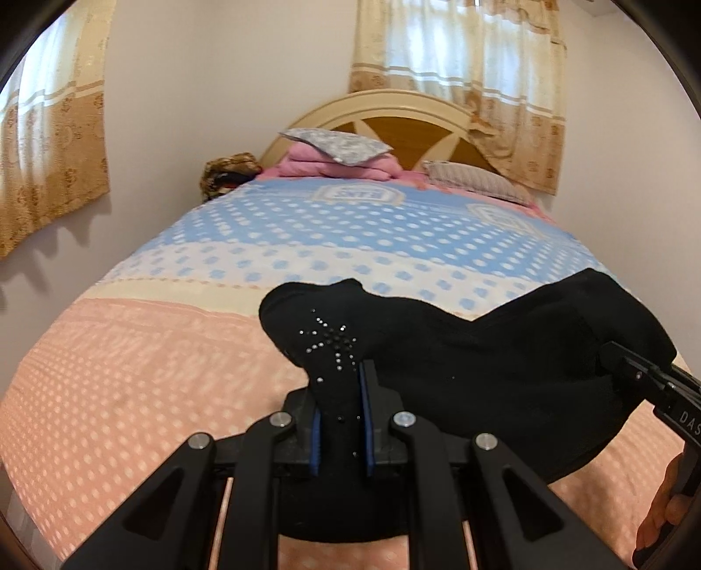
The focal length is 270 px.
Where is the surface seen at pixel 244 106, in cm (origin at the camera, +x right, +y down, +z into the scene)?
(-64.8, -127.9, 134.0)

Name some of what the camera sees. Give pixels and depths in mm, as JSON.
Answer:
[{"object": "bed", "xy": [132, 372], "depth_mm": 237}]

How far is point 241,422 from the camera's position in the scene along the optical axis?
0.22m

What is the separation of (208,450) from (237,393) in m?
0.20

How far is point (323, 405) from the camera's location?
0.10 metres

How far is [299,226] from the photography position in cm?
61.0

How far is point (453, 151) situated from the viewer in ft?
4.41

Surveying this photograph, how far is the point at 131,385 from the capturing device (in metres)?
0.22

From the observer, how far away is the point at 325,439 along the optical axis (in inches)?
3.61

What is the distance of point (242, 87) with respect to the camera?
1271 millimetres

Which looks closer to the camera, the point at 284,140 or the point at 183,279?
the point at 183,279

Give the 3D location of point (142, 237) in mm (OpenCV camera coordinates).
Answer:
(-1119, -354, 1163)

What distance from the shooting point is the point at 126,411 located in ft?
0.64

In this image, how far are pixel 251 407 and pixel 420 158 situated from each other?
63.59 inches

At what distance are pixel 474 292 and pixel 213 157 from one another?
6.081 feet

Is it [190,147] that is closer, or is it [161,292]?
[161,292]

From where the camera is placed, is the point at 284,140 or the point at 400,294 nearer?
the point at 400,294

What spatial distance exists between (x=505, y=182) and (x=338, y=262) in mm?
1350
